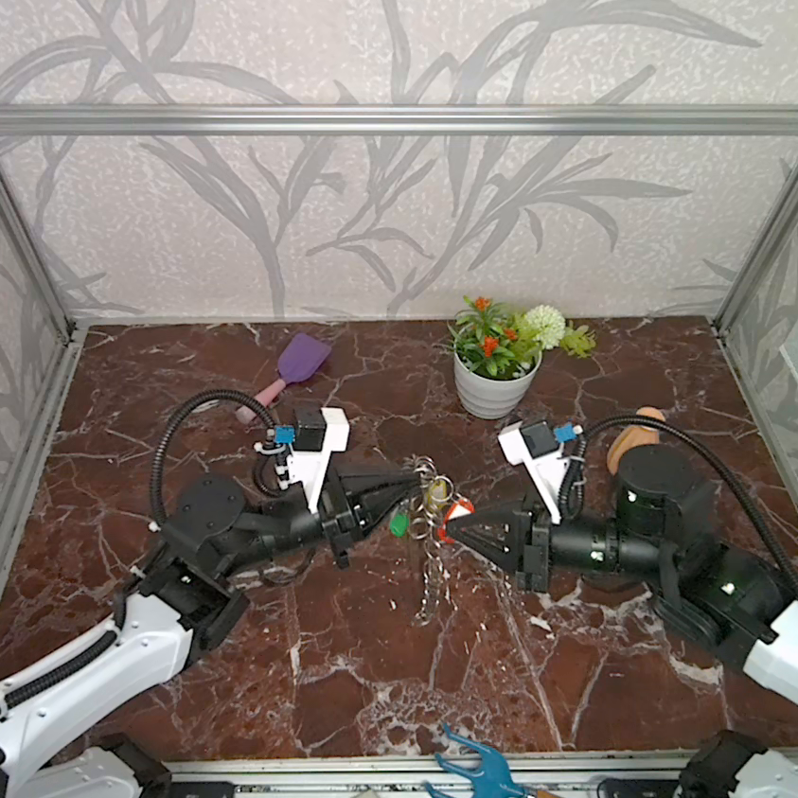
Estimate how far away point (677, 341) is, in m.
1.214
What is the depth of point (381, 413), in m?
1.109
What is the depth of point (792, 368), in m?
0.907
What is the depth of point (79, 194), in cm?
106.9
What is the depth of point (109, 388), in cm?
114.7
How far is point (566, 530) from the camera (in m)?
0.611
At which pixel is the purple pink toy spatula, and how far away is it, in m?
(302, 356), 1.175 m
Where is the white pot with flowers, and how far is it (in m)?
(496, 356), 0.992 m
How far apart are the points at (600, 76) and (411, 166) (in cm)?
28.4
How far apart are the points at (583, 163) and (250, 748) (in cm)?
91.3
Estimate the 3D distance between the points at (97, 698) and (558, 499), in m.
0.396
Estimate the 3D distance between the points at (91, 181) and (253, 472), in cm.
64.6
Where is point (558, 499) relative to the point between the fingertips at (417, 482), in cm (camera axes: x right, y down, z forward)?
11.7, 0.5, -6.7
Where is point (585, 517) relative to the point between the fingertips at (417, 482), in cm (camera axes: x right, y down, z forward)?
14.5, 2.4, -5.3
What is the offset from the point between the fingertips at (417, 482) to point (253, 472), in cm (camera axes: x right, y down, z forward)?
-15.3, -1.3, -3.3
